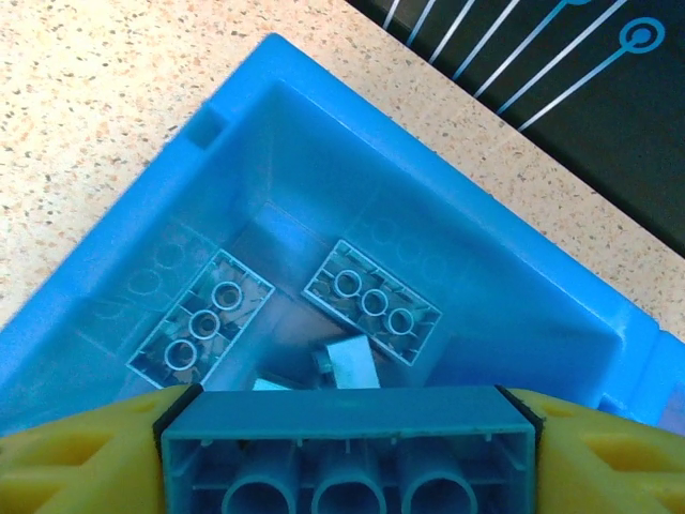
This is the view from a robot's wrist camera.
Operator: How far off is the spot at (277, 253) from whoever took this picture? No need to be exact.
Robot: 0.21 m
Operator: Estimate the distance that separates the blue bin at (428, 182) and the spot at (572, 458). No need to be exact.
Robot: 0.08 m
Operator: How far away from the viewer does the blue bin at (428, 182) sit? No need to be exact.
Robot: 0.12 m
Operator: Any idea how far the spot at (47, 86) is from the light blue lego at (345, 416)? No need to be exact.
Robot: 0.24 m
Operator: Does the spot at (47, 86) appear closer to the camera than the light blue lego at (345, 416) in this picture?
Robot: No
